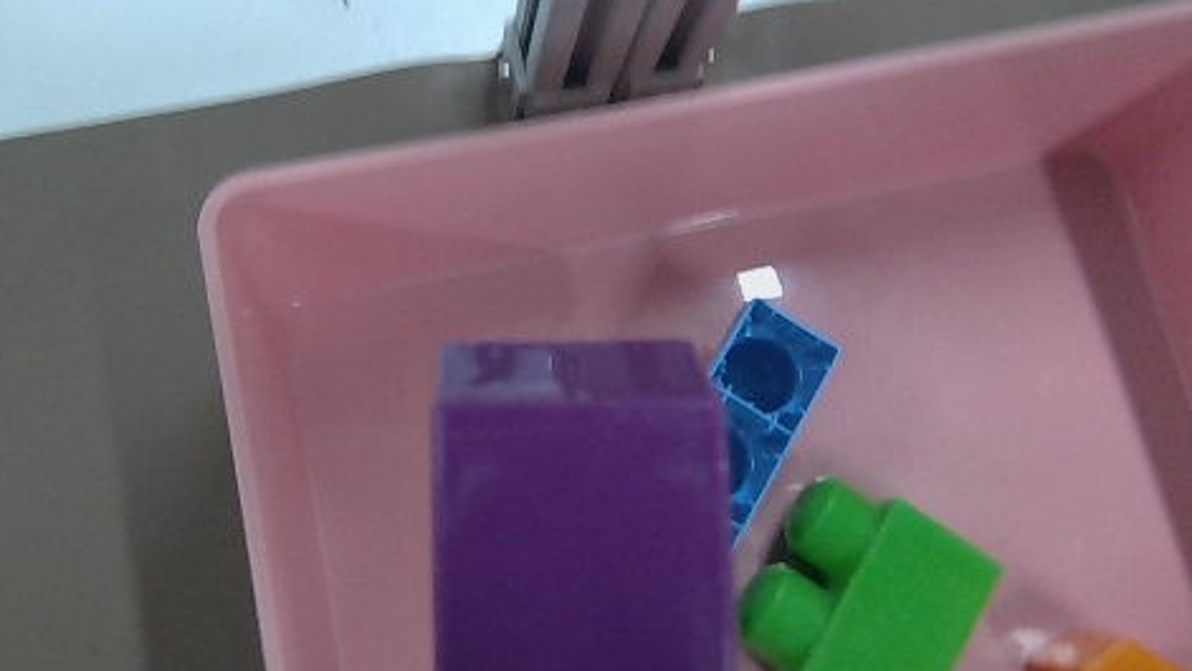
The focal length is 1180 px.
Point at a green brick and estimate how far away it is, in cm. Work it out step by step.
Position in the image: (879, 596)
Endpoints: (786, 562), (957, 660)
Span in pixels = √((957 - 786)² + (660 - 562)²) = 197 px
Actual span ≈ 5.2 cm
Depth = focal length × actual span / span in pixels = 1180 × 5.2 / 197 = 31.1 cm
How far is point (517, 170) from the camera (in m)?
0.32
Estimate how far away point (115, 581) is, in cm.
34.7
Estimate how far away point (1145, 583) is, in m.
0.35
